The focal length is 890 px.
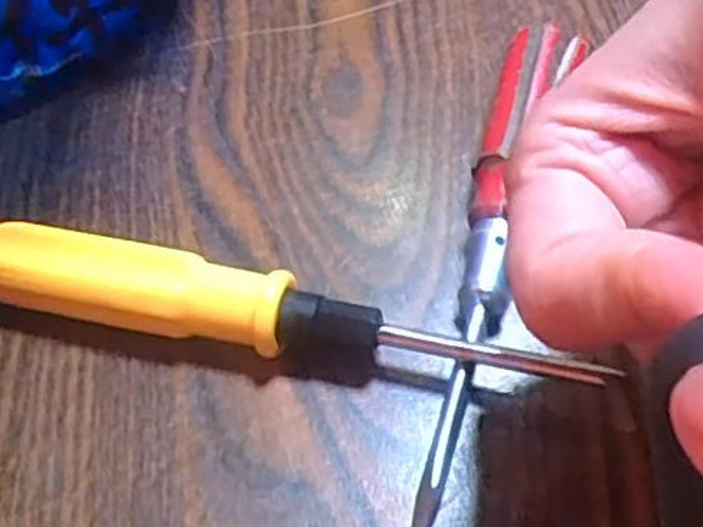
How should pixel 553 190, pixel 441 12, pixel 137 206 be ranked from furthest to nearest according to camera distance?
pixel 441 12
pixel 137 206
pixel 553 190

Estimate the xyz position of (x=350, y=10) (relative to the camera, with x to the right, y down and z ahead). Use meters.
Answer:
(0.000, -0.082, 0.287)

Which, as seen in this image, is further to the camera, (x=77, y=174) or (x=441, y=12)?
(x=441, y=12)

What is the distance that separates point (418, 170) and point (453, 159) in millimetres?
10

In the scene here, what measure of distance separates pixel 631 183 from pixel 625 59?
21mm

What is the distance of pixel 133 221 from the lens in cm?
24.4

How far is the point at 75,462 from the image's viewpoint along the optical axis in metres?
0.207

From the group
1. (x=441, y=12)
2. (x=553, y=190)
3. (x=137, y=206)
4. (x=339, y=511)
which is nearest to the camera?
(x=553, y=190)

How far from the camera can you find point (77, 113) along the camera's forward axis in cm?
26.8

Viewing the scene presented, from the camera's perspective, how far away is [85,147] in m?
0.261

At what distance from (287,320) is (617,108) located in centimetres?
9.4

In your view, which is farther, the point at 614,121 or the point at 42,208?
the point at 42,208

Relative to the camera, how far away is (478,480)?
0.198m

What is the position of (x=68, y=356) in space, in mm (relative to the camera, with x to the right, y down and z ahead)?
(-71, 23, 222)

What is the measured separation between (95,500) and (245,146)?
10.8cm

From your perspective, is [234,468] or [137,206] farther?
[137,206]

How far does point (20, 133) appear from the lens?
0.871 feet

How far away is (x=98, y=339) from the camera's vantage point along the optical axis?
223 mm

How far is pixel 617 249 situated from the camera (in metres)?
0.121

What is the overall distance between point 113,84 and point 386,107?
8.4 cm

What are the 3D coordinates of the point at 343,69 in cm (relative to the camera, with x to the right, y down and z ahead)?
(-0.2, -5.9, 27.3)

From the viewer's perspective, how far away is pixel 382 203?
242mm
